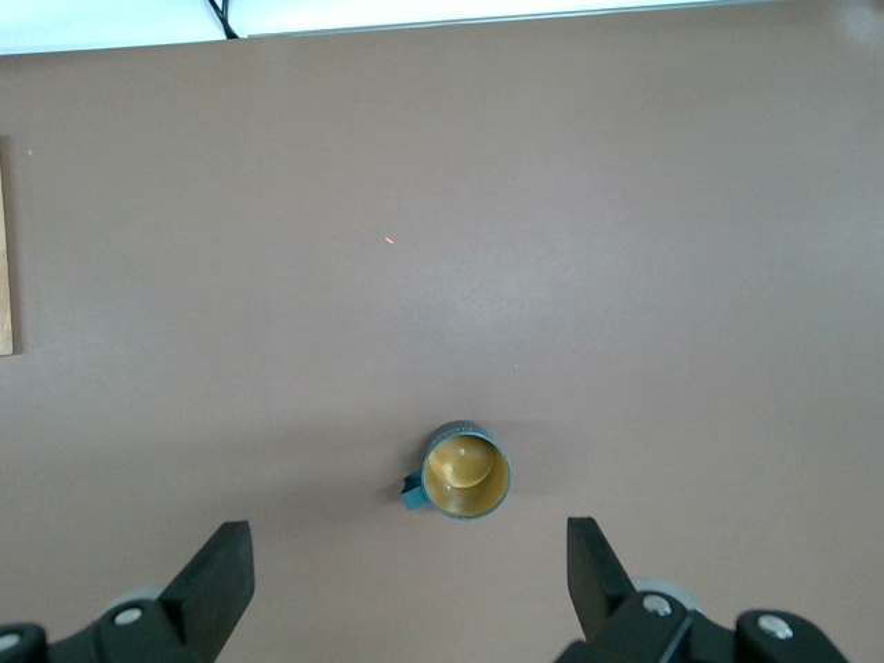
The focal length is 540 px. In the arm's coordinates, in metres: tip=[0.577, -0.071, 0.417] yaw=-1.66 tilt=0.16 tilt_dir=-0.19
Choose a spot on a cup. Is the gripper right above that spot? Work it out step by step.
Cup: pixel (464, 471)
Going straight down, the gripper lands at: (426, 404)
Error right in the image ≈ 0.039 m
Error up in the image ≈ -0.071 m
Image right, in the arm's axes = (cos(yaw), sin(yaw)) = (cos(-1.66), sin(-1.66)) = (-0.089, -0.996)
Image up, in the arm's axes = (-sin(yaw), cos(yaw)) = (0.996, -0.089)
Move = error right × image right + error up × image up = 0.039 × (-0.089, -0.996) + (-0.071) × (0.996, -0.089) = (-0.074, -0.033) m
New position = tip + move = (0.577, -0.071) + (-0.074, -0.033) = (0.503, -0.104) m
Length of the move = √((-0.074)² + (-0.033)²) = 0.081 m
Lined up (within 0.02 m)? 0.081 ≥ 0.02, so no
